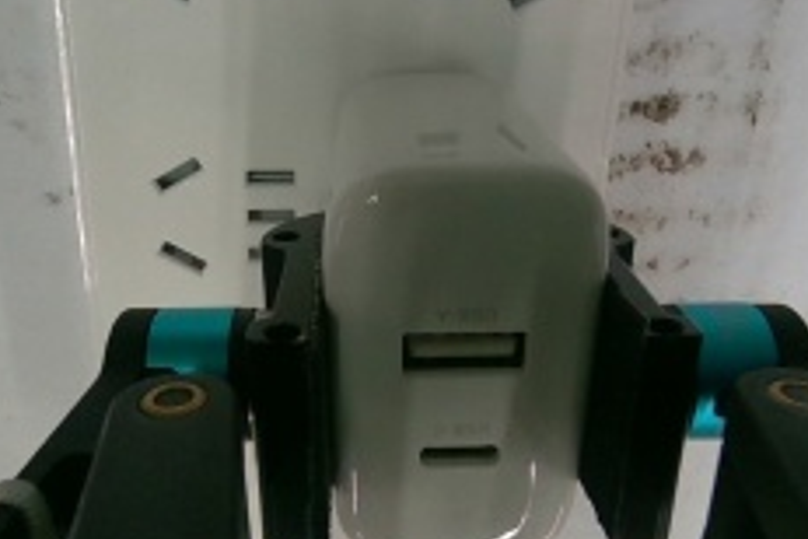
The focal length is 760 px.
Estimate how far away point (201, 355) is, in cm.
8.8
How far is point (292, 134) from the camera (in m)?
0.119
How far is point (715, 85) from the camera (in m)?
0.154
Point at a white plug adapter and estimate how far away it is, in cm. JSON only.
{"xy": [466, 236], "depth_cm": 8.2}
